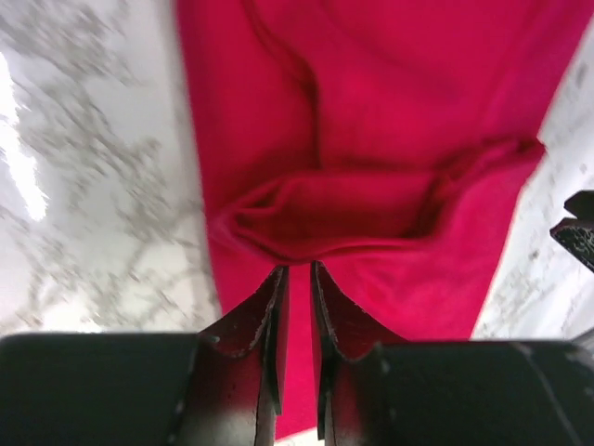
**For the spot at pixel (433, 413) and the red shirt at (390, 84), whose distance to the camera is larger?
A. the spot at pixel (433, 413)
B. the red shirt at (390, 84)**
B.

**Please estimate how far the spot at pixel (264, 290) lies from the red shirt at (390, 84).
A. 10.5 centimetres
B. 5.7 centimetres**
A.

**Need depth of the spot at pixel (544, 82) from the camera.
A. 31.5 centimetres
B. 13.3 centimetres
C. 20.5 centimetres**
C.

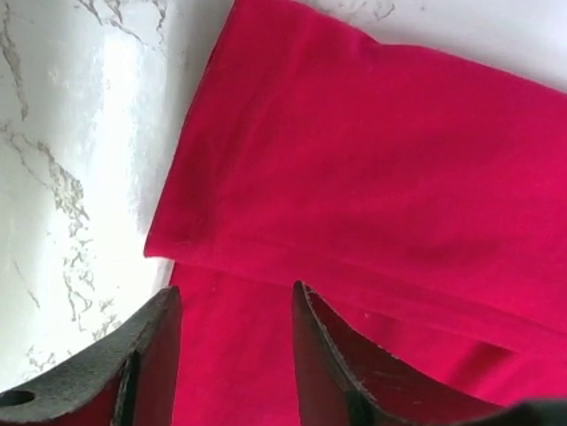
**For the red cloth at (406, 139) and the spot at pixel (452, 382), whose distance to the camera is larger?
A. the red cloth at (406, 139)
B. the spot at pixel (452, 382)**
B.

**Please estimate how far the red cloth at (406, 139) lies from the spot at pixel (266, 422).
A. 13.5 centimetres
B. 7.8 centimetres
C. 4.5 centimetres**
A.

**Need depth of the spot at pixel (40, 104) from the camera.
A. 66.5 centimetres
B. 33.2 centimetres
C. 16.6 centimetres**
C.

